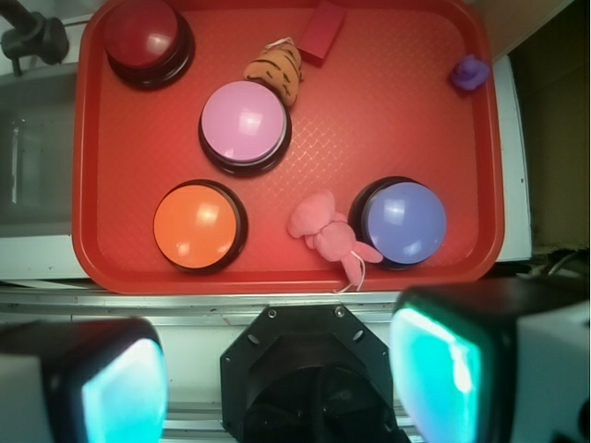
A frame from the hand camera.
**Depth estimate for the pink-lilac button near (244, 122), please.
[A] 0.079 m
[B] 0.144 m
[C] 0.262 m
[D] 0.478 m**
C

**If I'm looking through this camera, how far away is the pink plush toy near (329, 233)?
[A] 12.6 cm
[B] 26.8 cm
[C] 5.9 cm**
B

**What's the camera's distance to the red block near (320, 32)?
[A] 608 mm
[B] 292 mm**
B

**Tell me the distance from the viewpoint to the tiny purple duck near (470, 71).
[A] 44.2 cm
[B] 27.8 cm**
B

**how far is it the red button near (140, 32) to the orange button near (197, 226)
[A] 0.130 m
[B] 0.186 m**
B

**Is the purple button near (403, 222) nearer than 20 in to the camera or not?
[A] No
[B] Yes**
B

